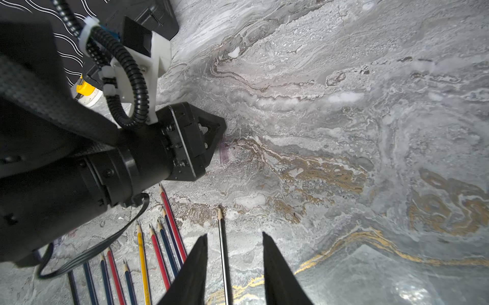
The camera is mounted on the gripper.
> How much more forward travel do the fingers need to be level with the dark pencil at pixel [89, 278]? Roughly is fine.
approx. 4 in
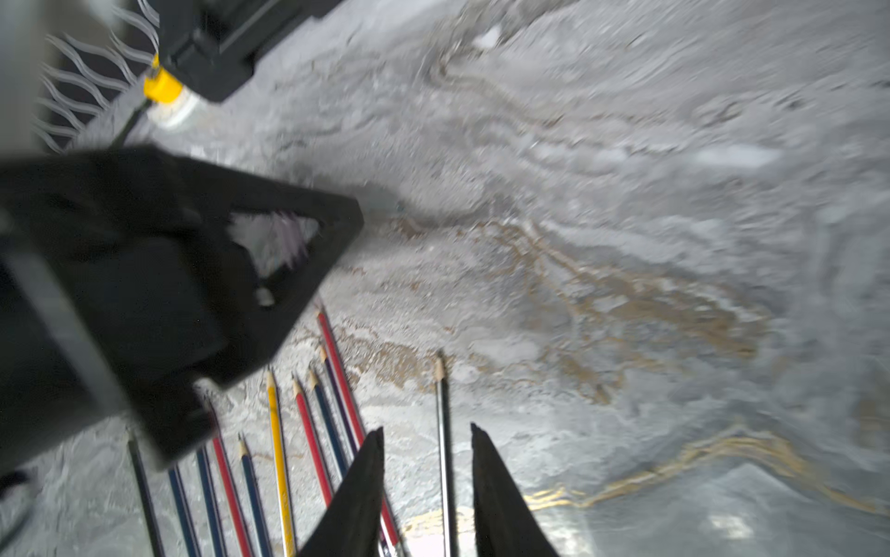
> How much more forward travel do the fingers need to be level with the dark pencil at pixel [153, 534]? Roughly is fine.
approx. 3 in
